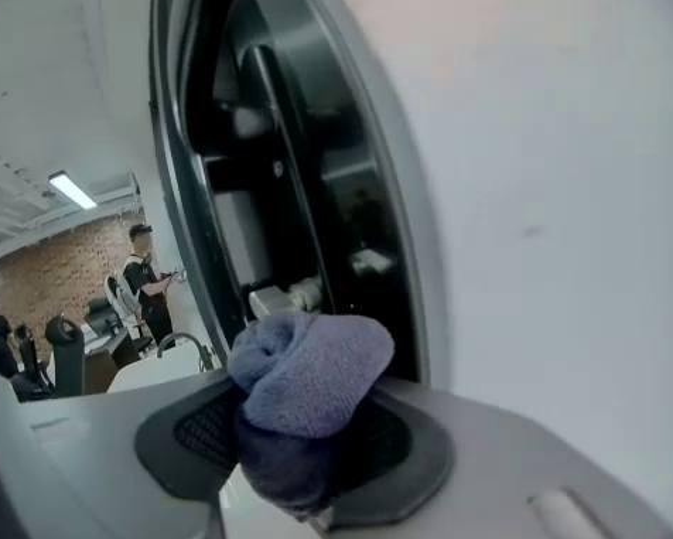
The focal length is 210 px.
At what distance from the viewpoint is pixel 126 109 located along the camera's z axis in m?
0.987

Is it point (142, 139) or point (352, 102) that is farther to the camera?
point (142, 139)

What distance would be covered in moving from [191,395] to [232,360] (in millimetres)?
21

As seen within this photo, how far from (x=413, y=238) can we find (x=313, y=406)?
0.230 feet

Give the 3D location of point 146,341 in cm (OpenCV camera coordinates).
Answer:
(-230.1, 93.3, 191.1)

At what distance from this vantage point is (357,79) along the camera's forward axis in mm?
60

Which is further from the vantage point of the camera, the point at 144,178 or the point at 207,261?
the point at 144,178

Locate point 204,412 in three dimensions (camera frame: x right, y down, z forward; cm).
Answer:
(-4.4, 5.2, 5.8)

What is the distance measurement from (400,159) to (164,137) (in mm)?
170

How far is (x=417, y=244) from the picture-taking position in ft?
0.246

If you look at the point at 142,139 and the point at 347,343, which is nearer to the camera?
the point at 347,343

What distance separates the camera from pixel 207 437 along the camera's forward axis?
0.193 ft

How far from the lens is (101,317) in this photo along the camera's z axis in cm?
157.1

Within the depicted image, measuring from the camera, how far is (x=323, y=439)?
0.071 m

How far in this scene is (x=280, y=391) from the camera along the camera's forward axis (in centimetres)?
6.8

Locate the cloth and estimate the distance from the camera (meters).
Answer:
[310, 368], 0.070 meters

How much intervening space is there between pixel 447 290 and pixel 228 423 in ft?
0.336

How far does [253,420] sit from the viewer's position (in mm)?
66
